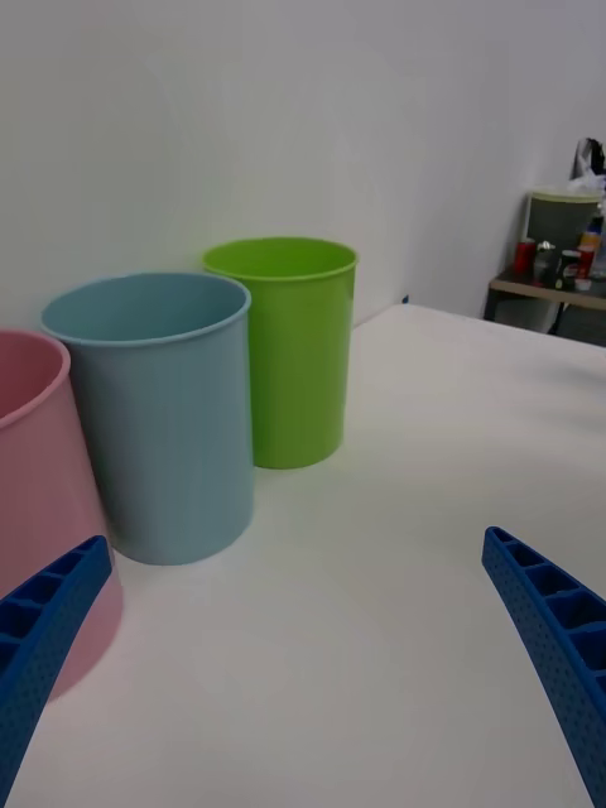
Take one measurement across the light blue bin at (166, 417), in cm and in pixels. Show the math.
Actual size ≈ 26.7 cm
Edges: (145, 273), (150, 564)
Size in the image = sqrt((150 - 145)^2 + (564 - 273)^2) = 291 px
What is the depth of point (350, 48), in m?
0.644
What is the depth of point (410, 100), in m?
0.806
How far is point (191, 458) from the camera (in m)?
0.397
